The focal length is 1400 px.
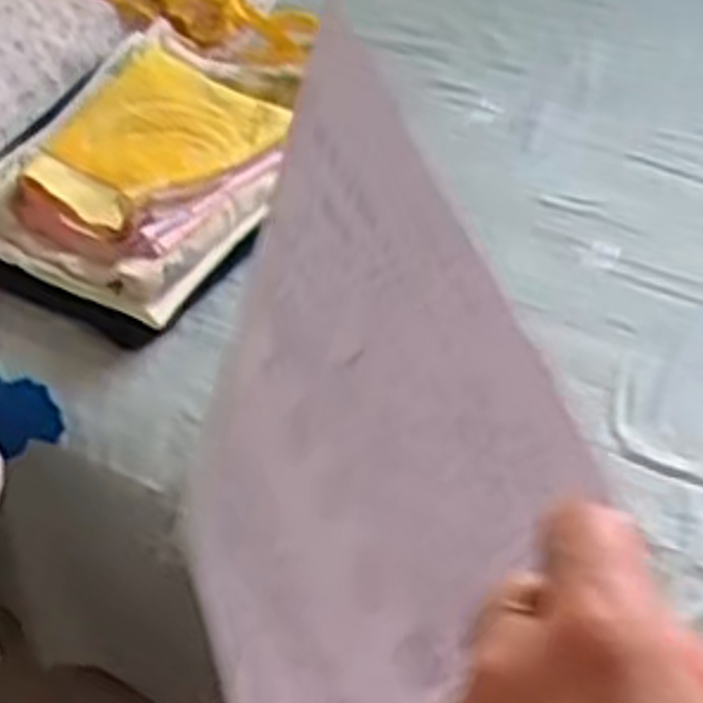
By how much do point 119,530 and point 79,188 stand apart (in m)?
0.310

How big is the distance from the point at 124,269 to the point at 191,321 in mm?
89

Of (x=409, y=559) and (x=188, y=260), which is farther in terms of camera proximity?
(x=188, y=260)

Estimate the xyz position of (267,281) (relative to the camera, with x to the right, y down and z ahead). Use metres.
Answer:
(-0.031, -0.025, 0.510)

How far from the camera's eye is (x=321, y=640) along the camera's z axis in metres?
0.505

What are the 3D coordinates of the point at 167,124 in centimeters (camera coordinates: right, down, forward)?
(-17.4, -21.4, 132.0)

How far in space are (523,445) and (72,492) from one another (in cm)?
85.7

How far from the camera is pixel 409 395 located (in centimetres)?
45.0

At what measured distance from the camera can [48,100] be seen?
4.653 feet

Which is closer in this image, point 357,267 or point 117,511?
point 357,267

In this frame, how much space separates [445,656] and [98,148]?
36.34 inches

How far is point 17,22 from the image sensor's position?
140.7cm

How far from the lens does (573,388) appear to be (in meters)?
1.200

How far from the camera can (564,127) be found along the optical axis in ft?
4.764

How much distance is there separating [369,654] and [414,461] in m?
0.074

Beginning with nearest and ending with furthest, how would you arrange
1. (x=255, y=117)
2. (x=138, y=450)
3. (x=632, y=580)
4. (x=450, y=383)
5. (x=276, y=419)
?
(x=632, y=580), (x=450, y=383), (x=276, y=419), (x=138, y=450), (x=255, y=117)

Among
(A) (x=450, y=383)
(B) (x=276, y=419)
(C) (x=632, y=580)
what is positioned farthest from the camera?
(B) (x=276, y=419)

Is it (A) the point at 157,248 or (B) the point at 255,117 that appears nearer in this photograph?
(A) the point at 157,248

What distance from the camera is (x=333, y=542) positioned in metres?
0.498

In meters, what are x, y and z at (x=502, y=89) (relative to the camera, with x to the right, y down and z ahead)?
(0.157, -0.276, 1.503)

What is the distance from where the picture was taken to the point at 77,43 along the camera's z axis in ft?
4.739

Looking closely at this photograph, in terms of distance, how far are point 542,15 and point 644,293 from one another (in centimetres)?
44.2

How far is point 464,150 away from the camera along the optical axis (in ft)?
4.649
